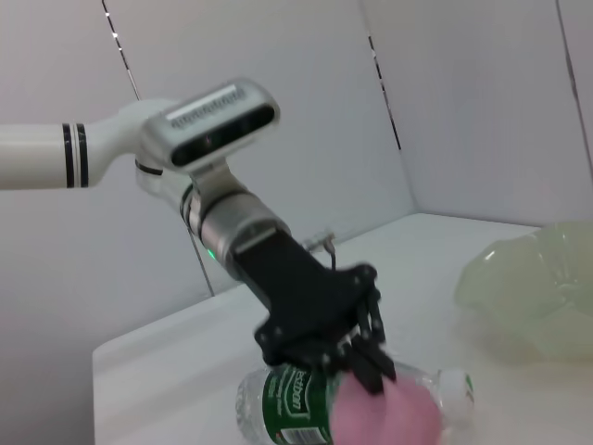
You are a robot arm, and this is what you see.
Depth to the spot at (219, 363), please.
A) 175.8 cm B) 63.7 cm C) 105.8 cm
B) 63.7 cm

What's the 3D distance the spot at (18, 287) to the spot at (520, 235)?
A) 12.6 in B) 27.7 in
B) 27.7 in

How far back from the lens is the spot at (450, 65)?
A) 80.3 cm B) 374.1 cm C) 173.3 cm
A) 80.3 cm

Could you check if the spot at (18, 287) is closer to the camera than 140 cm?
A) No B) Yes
B) Yes

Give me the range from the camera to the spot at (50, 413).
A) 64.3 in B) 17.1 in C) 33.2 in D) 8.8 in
C) 33.2 in

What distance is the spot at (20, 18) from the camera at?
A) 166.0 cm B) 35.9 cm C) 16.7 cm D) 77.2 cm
D) 77.2 cm

